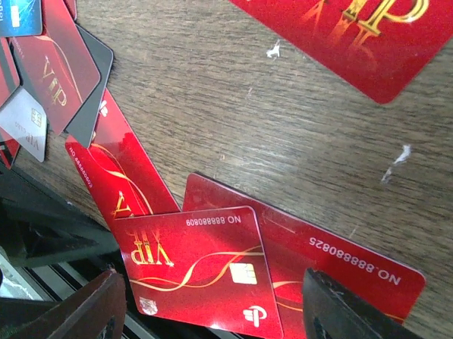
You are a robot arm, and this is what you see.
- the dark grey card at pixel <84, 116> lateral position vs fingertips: Left 7 centimeters
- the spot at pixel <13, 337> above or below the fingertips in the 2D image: Below
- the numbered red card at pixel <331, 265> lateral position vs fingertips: Right 4 centimeters
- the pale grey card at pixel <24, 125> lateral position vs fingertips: Left 13 centimeters
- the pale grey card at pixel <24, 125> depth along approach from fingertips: 12 centimeters
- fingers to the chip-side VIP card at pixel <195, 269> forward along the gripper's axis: 3 centimeters
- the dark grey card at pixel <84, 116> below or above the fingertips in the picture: Above
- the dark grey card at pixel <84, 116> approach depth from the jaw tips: 8 centimeters
